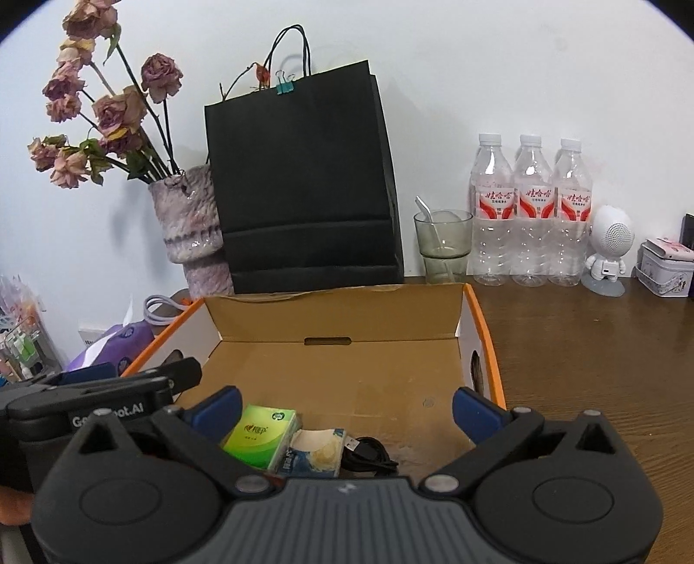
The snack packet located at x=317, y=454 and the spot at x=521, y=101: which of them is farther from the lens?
The spot at x=521, y=101.
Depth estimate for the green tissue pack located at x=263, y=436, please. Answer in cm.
25 cm.
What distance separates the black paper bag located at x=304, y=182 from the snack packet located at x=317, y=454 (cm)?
32 cm.
